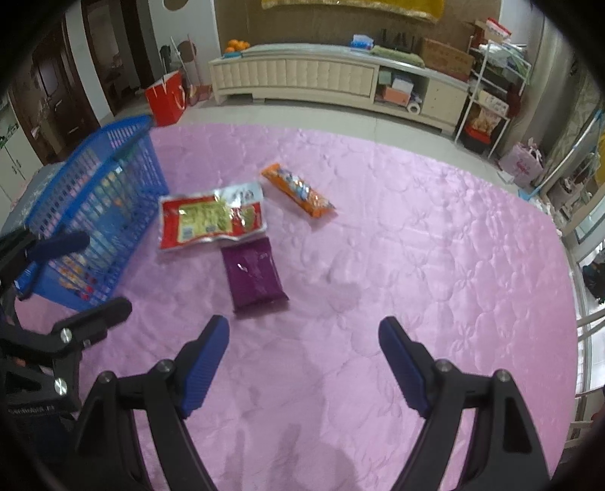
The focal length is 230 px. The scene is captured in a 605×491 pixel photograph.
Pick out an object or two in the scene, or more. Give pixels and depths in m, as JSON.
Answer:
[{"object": "blue basket", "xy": [114, 181], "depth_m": 0.176}, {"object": "pink quilted cloth", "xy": [416, 246], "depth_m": 0.251}, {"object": "purple pack", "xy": [253, 276], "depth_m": 0.225}, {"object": "red bag", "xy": [166, 98], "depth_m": 1.097}, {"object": "cream TV cabinet", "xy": [321, 76], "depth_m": 1.096}, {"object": "orange bar", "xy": [299, 191], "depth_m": 0.262}]

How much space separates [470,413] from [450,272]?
6.52 inches

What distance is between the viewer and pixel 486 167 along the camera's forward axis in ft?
3.43

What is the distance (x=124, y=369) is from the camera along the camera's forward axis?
0.18 meters

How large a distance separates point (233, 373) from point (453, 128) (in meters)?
1.70

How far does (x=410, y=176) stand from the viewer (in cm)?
31.4

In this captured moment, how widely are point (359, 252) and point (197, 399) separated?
8.44 inches

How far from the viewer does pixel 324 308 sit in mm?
218

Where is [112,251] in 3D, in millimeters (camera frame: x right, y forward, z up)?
(-227, 206, 6)

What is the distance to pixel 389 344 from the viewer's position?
0.10 m

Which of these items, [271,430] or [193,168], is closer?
[271,430]

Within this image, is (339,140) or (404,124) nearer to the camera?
(339,140)

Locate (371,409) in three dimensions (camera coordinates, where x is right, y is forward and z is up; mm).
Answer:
(62, 168, -136)

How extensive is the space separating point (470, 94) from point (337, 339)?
5.191 ft

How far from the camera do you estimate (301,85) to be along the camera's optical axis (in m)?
1.19

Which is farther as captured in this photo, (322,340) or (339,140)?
(339,140)

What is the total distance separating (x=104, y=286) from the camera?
0.22 meters

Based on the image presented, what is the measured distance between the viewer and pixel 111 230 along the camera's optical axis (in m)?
0.20
